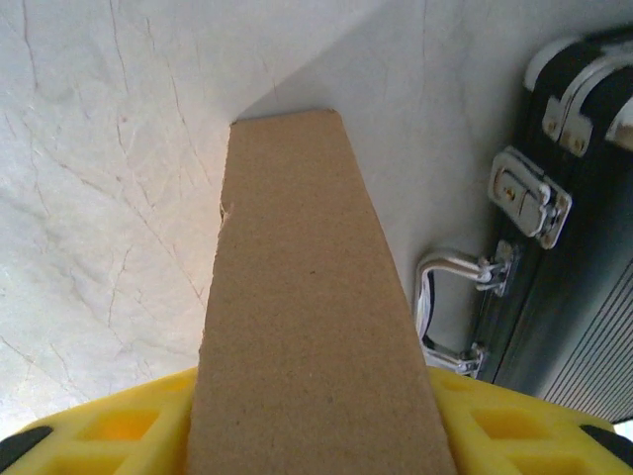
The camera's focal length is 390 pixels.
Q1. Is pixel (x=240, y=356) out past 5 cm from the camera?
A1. Yes.

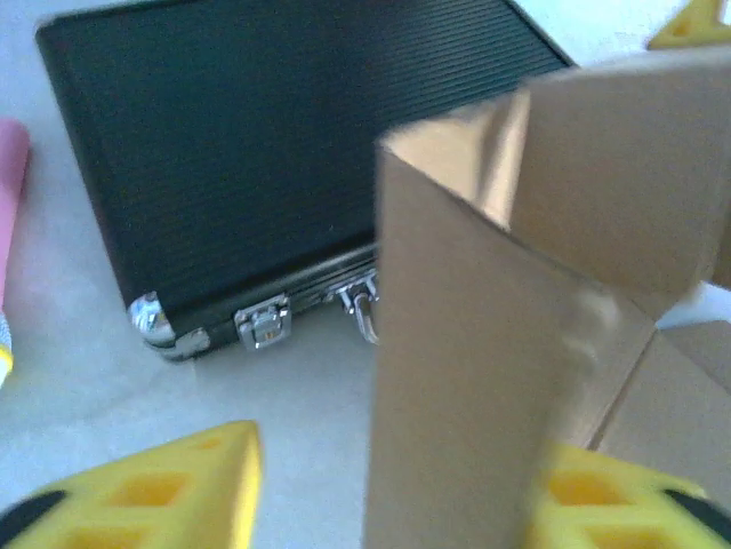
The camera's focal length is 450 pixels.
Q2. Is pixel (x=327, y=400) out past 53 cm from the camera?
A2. No.

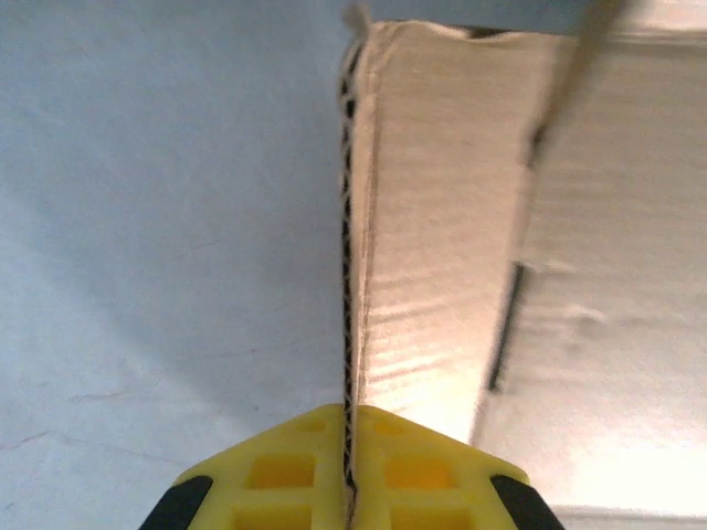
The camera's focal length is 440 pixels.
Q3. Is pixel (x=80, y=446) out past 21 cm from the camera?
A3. No.

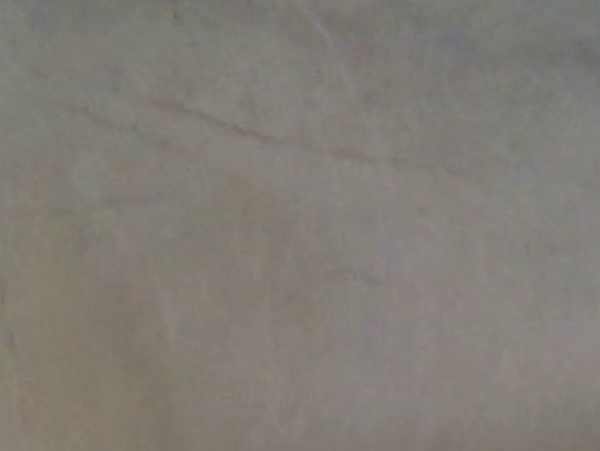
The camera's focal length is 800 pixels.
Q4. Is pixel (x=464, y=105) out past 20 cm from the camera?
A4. No.

